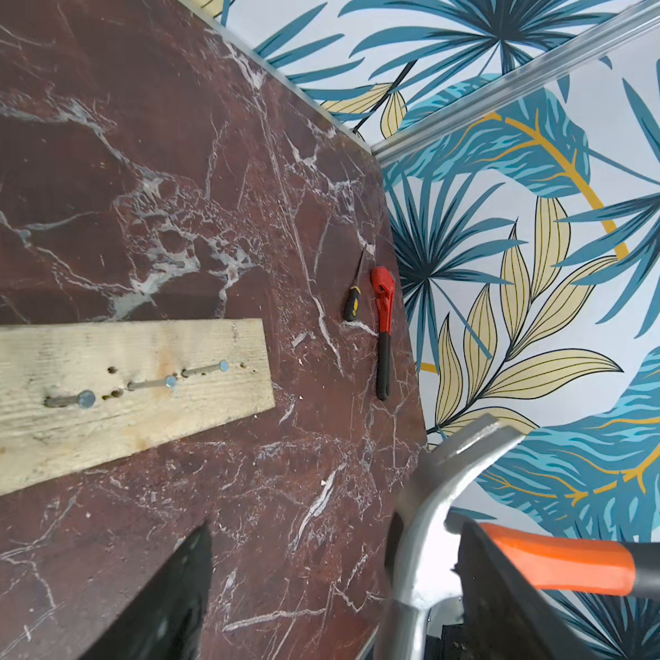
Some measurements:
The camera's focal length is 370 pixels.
Question: Is the wooden block @ <29, 443> left or right of the gripper, and by how much?
[A] right: 159 millimetres
[B] left: 159 millimetres
Answer: [B] left: 159 millimetres

